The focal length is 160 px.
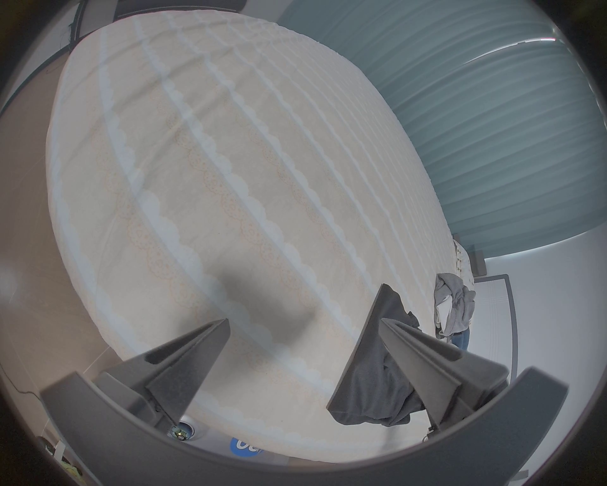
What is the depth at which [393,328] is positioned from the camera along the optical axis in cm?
7.5

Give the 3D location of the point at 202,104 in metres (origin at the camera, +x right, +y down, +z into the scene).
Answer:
(-0.115, -0.158, 0.135)

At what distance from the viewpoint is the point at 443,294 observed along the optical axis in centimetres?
43.8

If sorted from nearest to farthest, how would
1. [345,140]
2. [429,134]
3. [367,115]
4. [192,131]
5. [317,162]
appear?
[192,131] < [317,162] < [345,140] < [367,115] < [429,134]

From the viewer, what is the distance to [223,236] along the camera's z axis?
0.433 feet

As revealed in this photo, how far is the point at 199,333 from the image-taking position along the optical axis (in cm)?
6.4

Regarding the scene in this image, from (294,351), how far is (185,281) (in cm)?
12.0

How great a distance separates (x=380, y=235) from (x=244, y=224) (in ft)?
0.777

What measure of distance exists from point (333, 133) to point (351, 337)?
0.338 metres

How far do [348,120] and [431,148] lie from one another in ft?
4.206

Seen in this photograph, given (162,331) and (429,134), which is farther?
(429,134)

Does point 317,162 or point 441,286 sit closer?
point 317,162

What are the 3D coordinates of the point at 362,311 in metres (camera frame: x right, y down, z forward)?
(0.086, 0.098, 0.216)

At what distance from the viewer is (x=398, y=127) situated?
28.67 inches

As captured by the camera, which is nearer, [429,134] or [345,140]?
[345,140]

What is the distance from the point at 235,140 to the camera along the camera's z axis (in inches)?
6.09

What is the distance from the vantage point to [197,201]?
12.4cm

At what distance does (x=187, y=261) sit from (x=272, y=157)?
0.471ft

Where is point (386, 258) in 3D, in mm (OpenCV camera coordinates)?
(155, 30, 281)

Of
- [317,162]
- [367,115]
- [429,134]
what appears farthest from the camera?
[429,134]

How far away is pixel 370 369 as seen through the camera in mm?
179

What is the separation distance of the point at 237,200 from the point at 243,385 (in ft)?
0.549

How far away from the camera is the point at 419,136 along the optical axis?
102.4 centimetres
